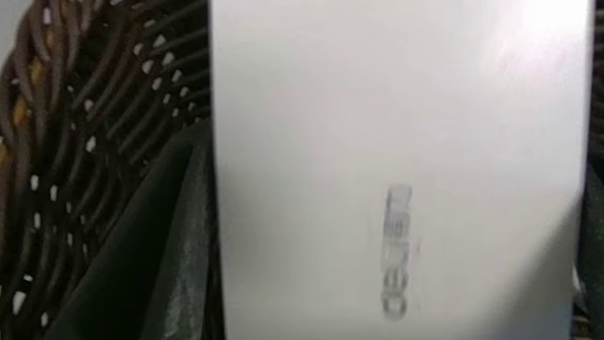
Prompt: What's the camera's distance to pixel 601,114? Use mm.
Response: Depth: 182 millimeters.

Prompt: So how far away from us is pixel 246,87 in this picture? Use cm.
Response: Estimated at 10.7 centimeters.

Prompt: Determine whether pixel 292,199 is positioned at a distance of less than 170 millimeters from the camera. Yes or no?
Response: yes

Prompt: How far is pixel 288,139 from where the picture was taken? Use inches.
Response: Roughly 4.2 inches from the viewpoint.

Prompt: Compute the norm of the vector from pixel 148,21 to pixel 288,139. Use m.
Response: Around 0.075 meters, point to point.

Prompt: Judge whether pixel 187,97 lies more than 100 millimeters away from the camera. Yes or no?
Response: yes

